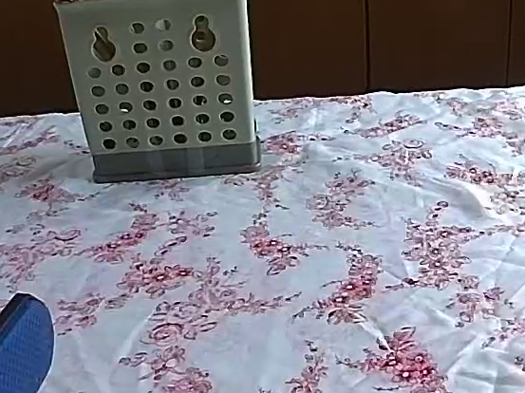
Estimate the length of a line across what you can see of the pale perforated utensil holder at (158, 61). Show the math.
Physical span ≈ 12.7 cm
Edges: (72, 82), (249, 67)
Span in pixels = sqrt((249 - 72)^2 + (82 - 67)^2) = 178 px
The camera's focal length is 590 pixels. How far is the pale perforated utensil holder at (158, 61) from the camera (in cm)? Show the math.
Depth = focal length * physical span / span in pixels = 590 * 12.7 / 178 = 42.1 cm
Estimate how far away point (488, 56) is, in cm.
161.7
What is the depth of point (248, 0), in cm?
153.9
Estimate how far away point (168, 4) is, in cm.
37.3
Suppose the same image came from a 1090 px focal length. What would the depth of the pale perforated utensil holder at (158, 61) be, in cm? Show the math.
Depth = focal length * physical span / span in pixels = 1090 * 12.7 / 178 = 77.8 cm
